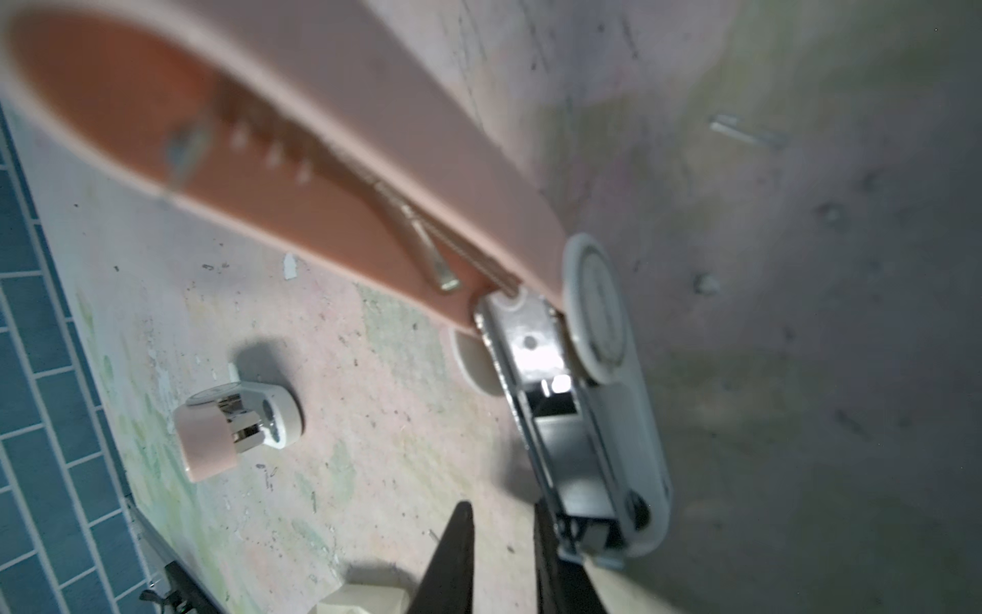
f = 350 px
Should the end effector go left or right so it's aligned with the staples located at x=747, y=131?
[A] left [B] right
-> B
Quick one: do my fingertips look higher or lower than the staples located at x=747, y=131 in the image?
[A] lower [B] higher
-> A
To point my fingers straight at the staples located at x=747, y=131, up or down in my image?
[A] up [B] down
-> A
